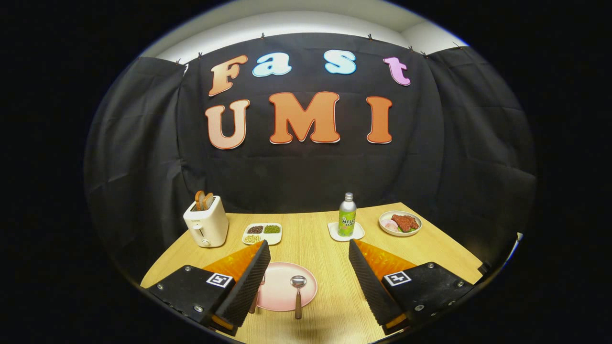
Range to point (311, 104)? Answer in centimeters. A rough figure will do. Answer in JSON.
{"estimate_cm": 69}
Range to point (222, 254)? Answer in centimeters. A rough figure will do. Answer in JSON.
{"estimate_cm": 42}
Range to the white food dish at (400, 223)? Answer in centimeters. A rough figure will do. Answer in JSON.
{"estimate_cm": 54}
